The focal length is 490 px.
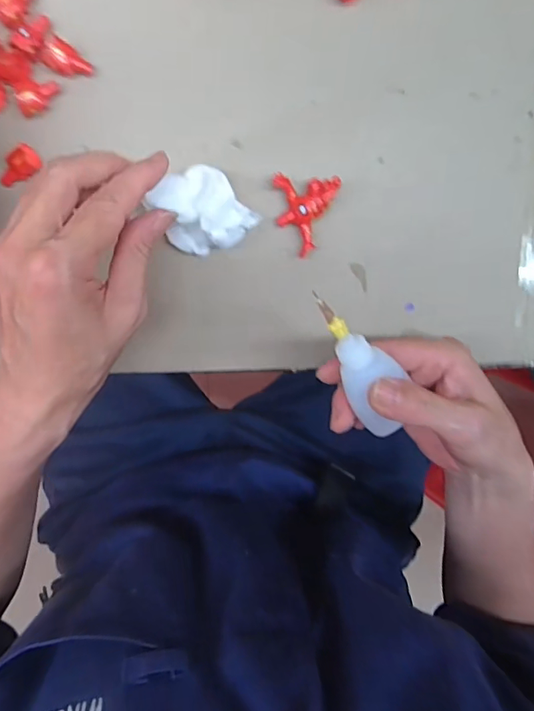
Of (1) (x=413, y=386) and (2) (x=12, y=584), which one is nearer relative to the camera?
(1) (x=413, y=386)

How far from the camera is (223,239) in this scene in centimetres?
28.7

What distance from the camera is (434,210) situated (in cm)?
32.1

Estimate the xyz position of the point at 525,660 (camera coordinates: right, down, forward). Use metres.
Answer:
(0.150, 0.178, 0.288)

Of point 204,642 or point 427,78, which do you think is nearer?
point 204,642

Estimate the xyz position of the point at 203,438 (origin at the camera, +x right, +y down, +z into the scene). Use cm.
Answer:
(-6.2, 8.0, 46.7)

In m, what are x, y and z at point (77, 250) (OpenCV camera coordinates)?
(-0.080, -0.044, 0.205)

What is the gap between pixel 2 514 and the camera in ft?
0.850

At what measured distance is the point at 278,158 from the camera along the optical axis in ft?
1.006

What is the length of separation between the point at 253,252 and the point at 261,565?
193 mm

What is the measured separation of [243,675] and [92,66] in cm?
33.7

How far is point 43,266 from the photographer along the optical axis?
0.651 ft

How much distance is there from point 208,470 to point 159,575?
0.158 m

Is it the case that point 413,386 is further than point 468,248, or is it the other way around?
point 468,248

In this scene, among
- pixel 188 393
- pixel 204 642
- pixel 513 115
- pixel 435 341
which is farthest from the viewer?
pixel 188 393

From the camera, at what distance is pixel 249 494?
0.401m

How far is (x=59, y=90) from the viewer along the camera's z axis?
0.960 ft

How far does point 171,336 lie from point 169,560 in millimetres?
140

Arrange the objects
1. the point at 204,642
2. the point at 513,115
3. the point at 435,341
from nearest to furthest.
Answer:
the point at 204,642, the point at 435,341, the point at 513,115

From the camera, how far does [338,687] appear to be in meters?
0.213

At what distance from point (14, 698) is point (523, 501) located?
0.971 feet

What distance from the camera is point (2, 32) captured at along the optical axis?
0.283 m

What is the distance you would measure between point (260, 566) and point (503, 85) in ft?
1.093
